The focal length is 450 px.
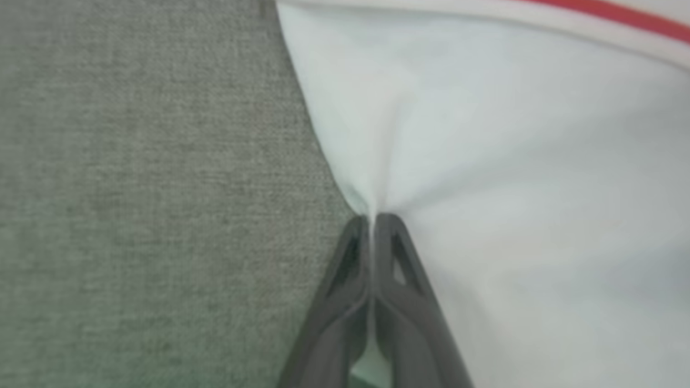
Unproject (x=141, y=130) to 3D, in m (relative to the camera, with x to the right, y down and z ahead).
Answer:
(-0.046, -0.014, 0.102)

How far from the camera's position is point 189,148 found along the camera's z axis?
0.333 ft

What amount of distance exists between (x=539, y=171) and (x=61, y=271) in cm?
10.9

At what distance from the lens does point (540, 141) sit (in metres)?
0.11

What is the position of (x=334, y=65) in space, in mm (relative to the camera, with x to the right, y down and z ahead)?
(-2, -32, 111)

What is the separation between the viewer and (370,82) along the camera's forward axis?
110mm

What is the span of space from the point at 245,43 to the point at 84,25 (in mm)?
38

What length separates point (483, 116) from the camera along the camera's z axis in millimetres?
108

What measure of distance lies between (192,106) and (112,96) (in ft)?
0.06

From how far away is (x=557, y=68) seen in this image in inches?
4.41

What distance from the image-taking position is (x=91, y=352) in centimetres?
8.9

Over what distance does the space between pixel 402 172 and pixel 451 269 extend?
0.080ft

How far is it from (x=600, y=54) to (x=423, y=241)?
6.8 centimetres

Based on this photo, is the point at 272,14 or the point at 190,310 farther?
the point at 272,14

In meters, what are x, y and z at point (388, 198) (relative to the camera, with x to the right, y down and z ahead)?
(0.010, 0.001, 0.099)

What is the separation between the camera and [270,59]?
111 mm

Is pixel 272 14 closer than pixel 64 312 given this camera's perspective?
No

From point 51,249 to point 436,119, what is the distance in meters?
0.09

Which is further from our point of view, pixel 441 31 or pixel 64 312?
pixel 441 31

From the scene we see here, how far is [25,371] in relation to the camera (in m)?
0.09

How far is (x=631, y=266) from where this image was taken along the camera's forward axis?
0.319 feet
